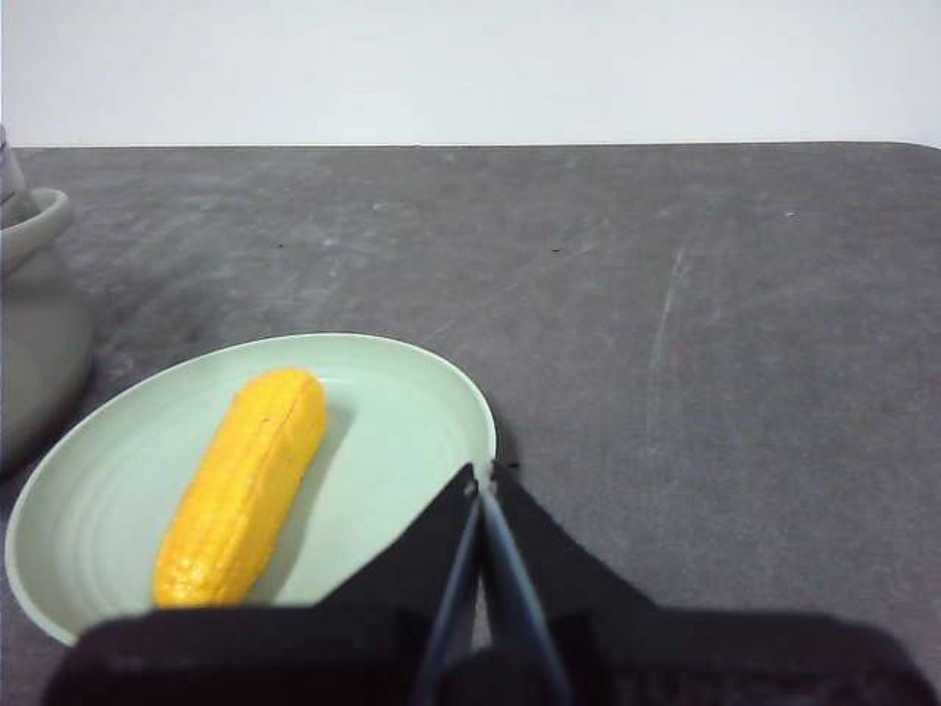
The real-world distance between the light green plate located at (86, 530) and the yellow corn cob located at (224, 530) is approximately 8.9 cm.
